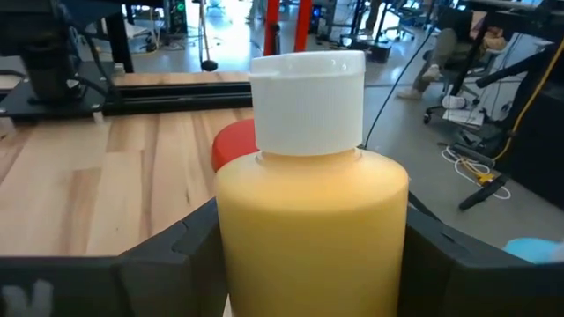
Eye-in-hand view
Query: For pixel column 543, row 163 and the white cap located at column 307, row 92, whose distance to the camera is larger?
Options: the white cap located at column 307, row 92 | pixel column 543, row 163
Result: pixel column 543, row 163
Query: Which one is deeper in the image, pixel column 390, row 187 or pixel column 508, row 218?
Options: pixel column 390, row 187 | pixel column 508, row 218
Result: pixel column 508, row 218
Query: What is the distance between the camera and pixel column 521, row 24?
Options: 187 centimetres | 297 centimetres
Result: 187 centimetres
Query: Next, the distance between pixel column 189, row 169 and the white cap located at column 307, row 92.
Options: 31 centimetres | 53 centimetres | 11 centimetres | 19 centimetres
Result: 31 centimetres
